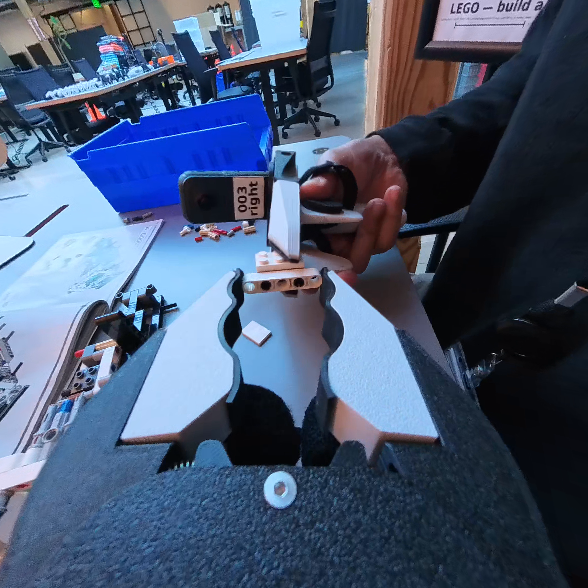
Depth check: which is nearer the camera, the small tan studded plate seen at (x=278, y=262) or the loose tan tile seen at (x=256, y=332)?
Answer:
the small tan studded plate
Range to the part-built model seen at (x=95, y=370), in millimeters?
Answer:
~177 millimeters
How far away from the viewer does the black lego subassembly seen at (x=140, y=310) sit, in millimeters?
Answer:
~251 millimeters
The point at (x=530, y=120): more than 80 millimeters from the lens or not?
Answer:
yes
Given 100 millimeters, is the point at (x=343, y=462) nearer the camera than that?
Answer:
yes
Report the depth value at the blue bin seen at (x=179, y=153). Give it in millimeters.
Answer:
~403 millimeters
